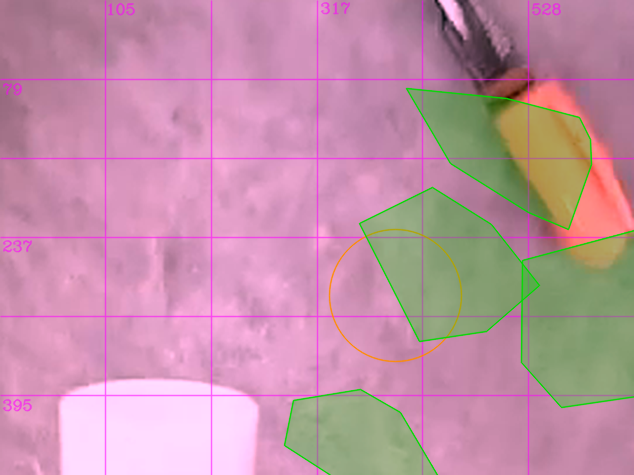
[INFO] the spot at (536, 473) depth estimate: 25.3 cm.
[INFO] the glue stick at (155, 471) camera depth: 10.9 cm.
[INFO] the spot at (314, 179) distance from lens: 24.4 cm.
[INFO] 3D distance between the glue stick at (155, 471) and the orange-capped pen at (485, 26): 16.2 cm.
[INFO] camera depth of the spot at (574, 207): 24.3 cm.
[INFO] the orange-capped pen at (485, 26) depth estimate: 24.5 cm.
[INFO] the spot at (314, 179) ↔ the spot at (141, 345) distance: 5.5 cm.
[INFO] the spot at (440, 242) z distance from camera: 24.8 cm.
